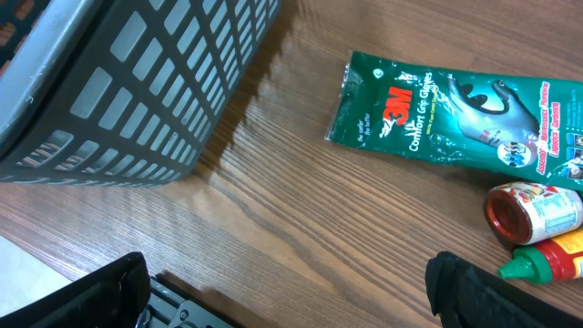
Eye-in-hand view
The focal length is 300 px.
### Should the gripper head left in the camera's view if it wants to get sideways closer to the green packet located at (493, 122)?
No.

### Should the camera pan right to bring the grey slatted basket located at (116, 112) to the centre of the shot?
No.

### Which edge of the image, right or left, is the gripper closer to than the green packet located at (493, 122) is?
Left.

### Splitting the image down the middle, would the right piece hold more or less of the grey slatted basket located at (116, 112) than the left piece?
Less.

